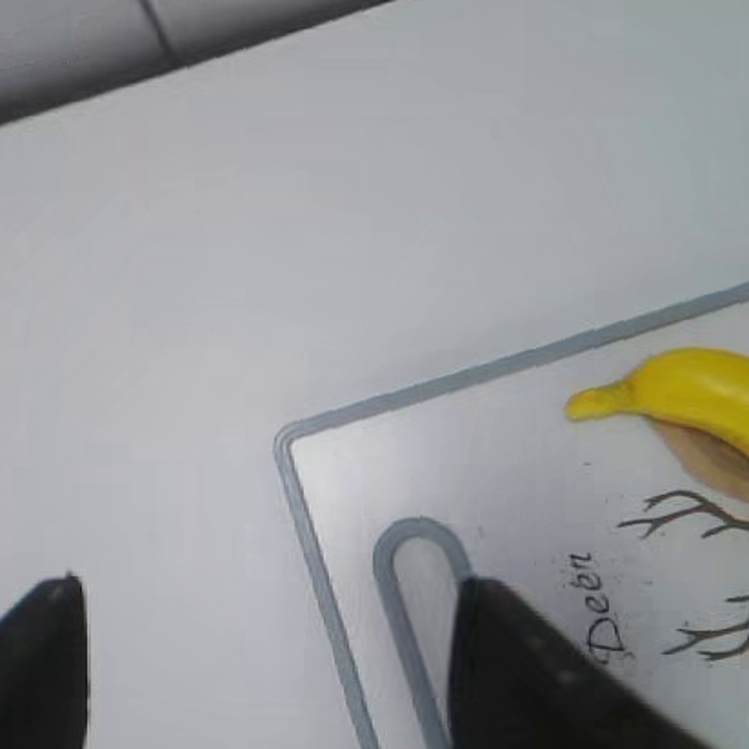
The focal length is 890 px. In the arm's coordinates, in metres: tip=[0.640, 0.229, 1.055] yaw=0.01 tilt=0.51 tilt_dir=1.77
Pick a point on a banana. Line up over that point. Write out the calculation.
Banana: at (728, 395)
Where the gripper would land: (318, 572)
Error right in the picture ≈ 0.161 m
Error up in the picture ≈ 0.073 m
Picture right, in the arm's axes = (cos(yaw), sin(yaw)) = (cos(0.01), sin(0.01)) = (1.000, 0.010)
Picture up, in the arm's axes = (-sin(yaw), cos(yaw)) = (-0.010, 1.000)
Move = error right × picture right + error up × picture up = 0.161 × (1.000, 0.010) + 0.073 × (-0.010, 1.000) = (0.160, 0.075) m
Target = tip + move = (0.640, 0.229) + (0.160, 0.075) = (0.800, 0.304) m
Length of the move = √(0.160² + 0.075²) = 0.177 m
Lined up before the move (within 0.02 m)? 0.177 ≥ 0.02, so no
